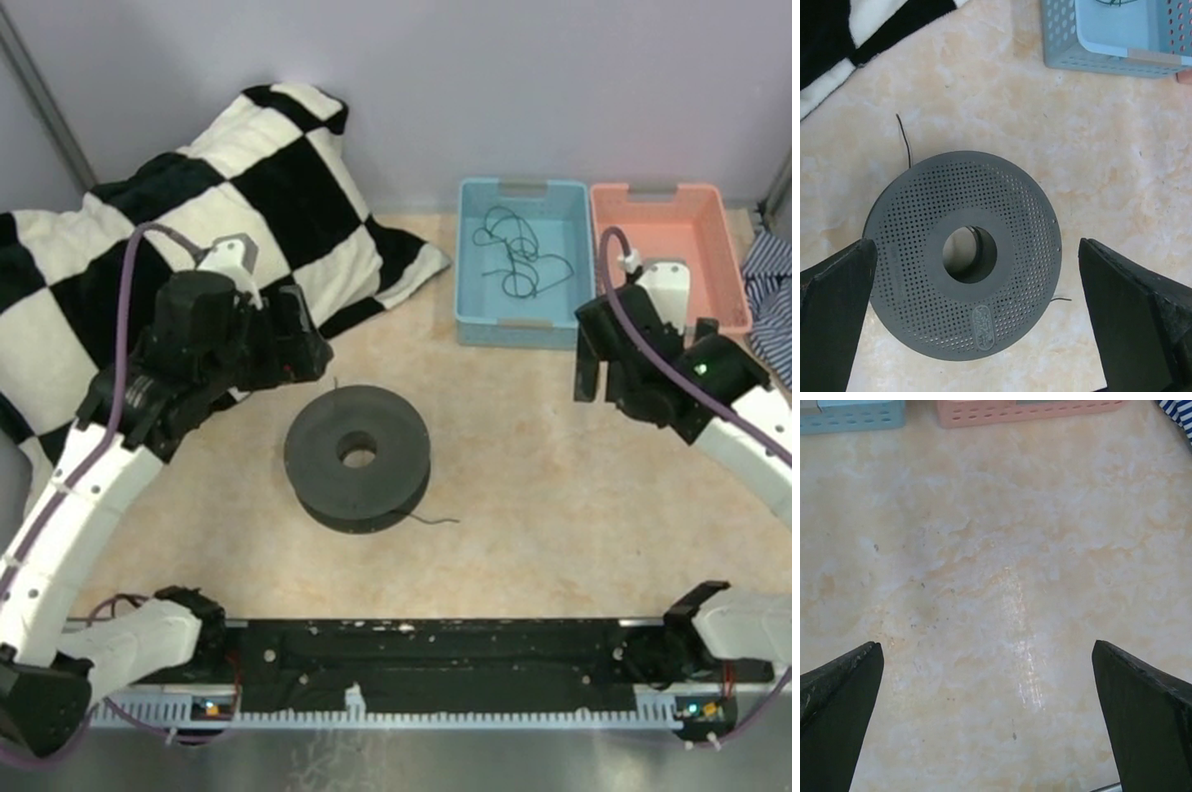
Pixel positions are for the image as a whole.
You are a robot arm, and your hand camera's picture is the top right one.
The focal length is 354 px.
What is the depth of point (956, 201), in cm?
33.5
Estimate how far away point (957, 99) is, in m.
0.410
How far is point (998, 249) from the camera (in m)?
0.347
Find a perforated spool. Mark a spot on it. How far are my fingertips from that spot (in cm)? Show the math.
Where the fingertips would meet: pixel (977, 242), depth ≈ 14.9 cm
Perforated spool: pixel (1009, 205), depth ≈ 35.2 cm
Ahead = object depth - fingertip depth = 35.2 - 14.9 = 20.3 cm
Right of the fingertips ≈ 3.2 cm
Down from the fingertips ≈ -1.0 cm
Total distance = √(ahead² + right² + down²) = √(20.3² + 3.2² + (-1.0)²) = 20.6 cm
